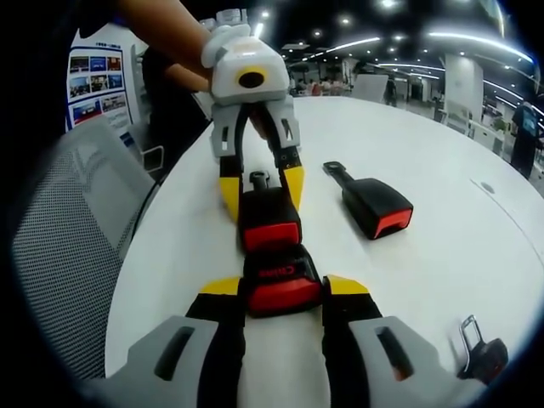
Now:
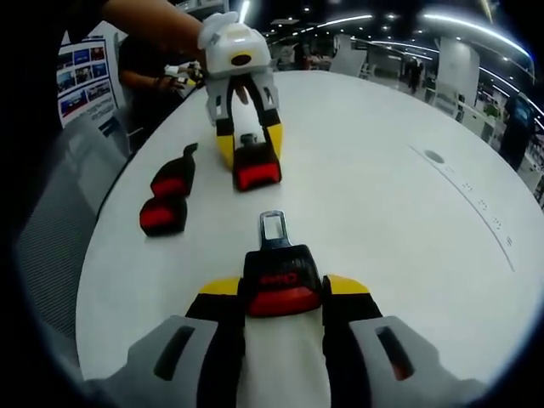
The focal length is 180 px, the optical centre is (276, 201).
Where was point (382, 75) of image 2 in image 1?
[389, 98]
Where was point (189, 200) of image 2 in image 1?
hidden
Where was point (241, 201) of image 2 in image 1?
[375, 257]
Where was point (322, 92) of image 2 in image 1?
[365, 120]
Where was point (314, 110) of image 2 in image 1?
[374, 141]
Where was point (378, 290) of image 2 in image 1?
[487, 313]
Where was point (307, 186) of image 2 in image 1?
[423, 232]
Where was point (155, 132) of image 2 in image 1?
[186, 152]
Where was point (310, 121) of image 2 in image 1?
[380, 154]
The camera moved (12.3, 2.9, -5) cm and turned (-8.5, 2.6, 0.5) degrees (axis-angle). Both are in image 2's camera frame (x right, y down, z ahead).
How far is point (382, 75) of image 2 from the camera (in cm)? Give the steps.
Match in image 1: (389, 98)
Lens distortion: too large to triangulate
Depth by eye ≈ 325.9 cm
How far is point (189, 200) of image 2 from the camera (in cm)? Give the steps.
Match in image 1: hidden, so can't triangulate
Depth by eye ≈ 21.0 cm
